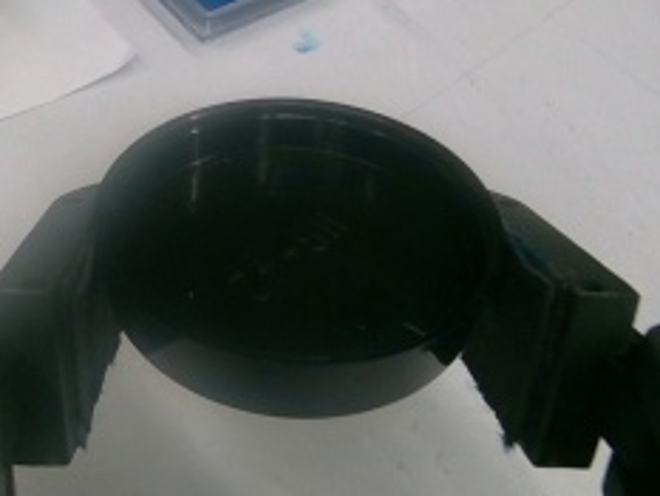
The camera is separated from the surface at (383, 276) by 0.089 metres.
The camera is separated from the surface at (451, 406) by 0.177 metres.
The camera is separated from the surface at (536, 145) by 0.242 metres.
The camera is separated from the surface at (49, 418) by 0.061 metres.
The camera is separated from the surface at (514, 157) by 0.235 metres.
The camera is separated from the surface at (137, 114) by 0.192 metres.
